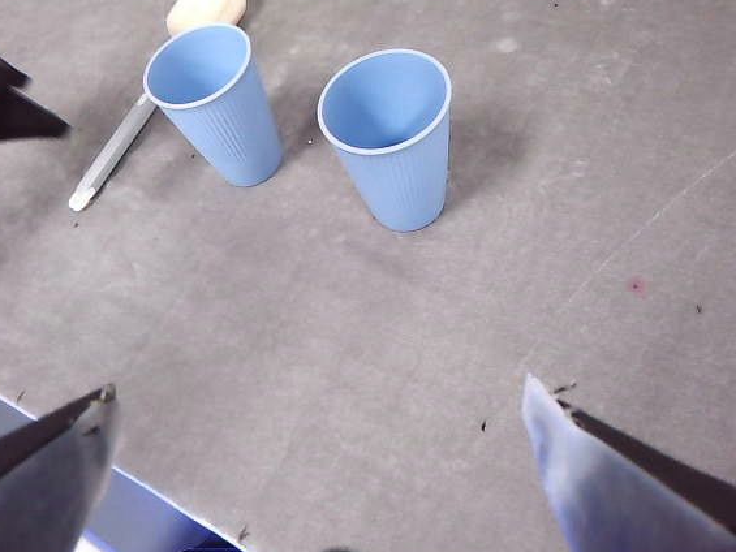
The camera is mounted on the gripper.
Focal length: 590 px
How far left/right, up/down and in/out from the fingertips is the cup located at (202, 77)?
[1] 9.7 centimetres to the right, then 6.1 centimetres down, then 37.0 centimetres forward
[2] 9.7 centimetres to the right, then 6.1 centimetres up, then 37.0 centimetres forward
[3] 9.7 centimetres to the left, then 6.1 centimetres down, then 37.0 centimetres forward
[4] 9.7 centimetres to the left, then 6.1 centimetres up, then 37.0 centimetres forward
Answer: 4
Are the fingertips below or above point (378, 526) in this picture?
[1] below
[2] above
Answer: 2
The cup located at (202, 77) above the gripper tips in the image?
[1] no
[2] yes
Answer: 2
